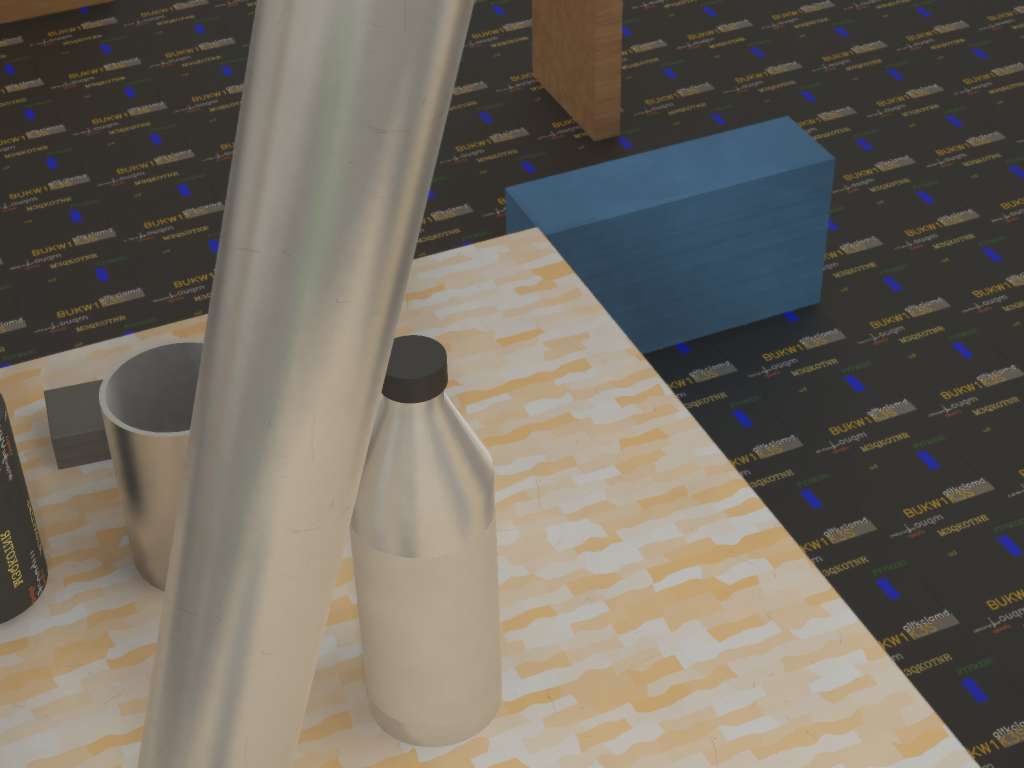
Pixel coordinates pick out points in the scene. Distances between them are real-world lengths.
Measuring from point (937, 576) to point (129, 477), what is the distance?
1.37 metres

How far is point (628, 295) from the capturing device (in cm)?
232.5

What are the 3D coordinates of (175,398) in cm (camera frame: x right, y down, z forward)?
(-17.8, 0.8, 94.0)

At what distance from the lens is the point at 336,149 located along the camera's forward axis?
1.163 feet

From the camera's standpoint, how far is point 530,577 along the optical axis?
93.5cm

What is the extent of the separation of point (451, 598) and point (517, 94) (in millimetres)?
2250

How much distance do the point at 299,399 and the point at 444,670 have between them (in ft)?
1.44

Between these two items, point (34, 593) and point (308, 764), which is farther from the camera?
point (34, 593)

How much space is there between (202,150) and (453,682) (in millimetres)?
2137

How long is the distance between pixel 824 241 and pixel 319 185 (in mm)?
2113

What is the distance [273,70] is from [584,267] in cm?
192.1

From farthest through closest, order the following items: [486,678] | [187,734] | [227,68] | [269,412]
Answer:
[227,68] → [486,678] → [187,734] → [269,412]

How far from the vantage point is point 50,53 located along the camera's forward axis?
3.11 m

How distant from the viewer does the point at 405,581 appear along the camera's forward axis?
778 mm

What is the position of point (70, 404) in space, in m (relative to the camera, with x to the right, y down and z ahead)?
(-0.253, 0.012, 1.017)

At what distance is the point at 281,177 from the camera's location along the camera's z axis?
0.36 meters

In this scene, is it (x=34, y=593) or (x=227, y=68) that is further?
(x=227, y=68)

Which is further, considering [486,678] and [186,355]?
[186,355]

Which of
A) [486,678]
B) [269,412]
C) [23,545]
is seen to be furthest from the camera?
[23,545]

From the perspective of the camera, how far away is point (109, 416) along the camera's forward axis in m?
0.87

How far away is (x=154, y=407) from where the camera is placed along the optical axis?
93.6cm

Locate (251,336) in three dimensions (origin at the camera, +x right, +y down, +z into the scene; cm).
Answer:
(-5.7, -1.0, 38.7)

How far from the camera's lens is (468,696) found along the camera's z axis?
832 mm
